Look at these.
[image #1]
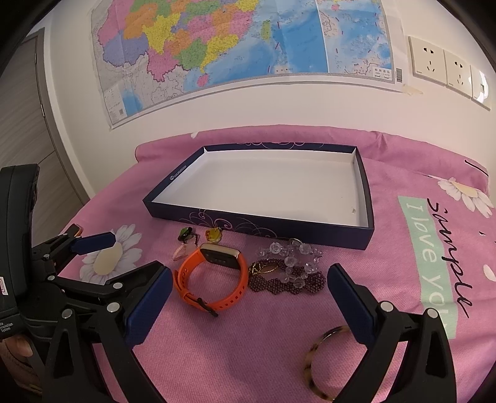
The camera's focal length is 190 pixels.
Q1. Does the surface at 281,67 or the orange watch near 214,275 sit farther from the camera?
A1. the surface at 281,67

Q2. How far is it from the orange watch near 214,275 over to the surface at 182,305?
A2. ~4.3 cm

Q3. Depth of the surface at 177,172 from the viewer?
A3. ~31.7 cm

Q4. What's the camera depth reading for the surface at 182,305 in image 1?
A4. ~15.5 cm

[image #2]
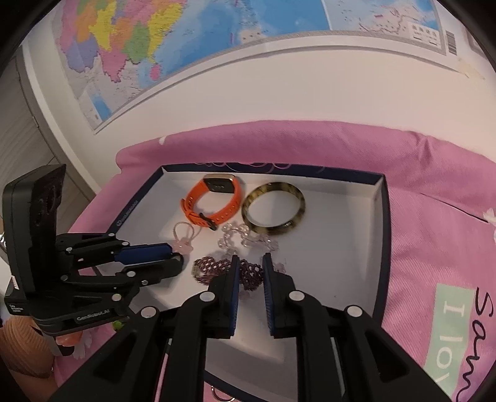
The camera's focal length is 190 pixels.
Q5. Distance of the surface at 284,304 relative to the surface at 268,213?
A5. ~11.4 cm

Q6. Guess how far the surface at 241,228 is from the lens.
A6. ~17.5 cm

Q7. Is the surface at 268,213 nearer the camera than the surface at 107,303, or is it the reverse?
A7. the surface at 107,303

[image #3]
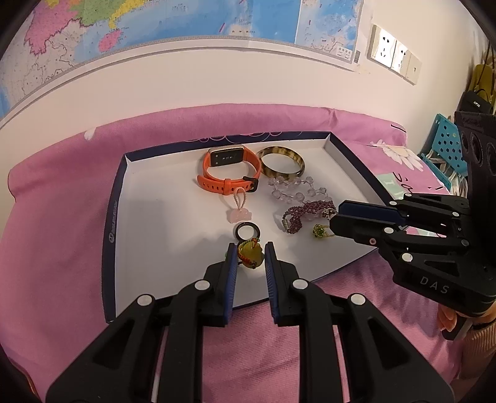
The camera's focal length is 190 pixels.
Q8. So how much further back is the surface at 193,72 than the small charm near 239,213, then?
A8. ~3.8 cm

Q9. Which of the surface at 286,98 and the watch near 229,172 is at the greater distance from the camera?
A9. the surface at 286,98

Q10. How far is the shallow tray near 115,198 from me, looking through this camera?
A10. ~15.1 cm

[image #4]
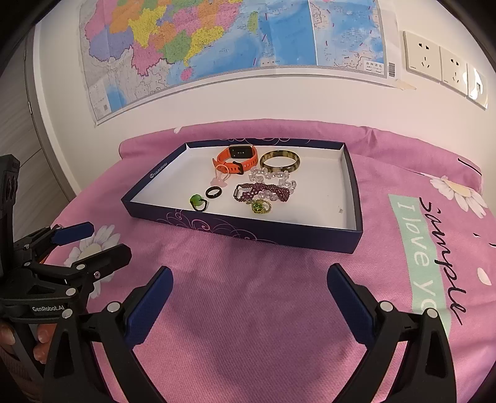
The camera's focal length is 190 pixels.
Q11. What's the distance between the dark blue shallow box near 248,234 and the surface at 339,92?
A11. ~30.7 cm

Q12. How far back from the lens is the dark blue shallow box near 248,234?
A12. ~18.1 cm

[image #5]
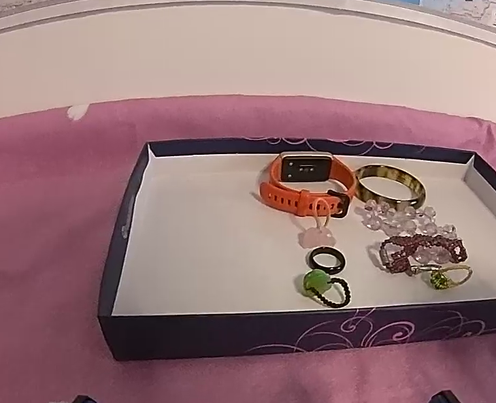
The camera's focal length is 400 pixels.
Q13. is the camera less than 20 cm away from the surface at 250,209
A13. nope

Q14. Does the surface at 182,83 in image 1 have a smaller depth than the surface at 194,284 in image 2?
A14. nope

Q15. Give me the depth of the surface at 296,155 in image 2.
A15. ~23.0 cm

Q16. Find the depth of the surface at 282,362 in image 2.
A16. ~9.8 cm

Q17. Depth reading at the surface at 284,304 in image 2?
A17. ~7.5 cm

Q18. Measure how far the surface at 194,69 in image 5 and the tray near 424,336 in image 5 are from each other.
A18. ~30.9 cm

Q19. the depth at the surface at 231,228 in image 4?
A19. ~18.3 cm

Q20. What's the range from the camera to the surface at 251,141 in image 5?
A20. ~32.2 cm

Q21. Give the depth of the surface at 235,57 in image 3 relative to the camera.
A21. ~22.1 cm

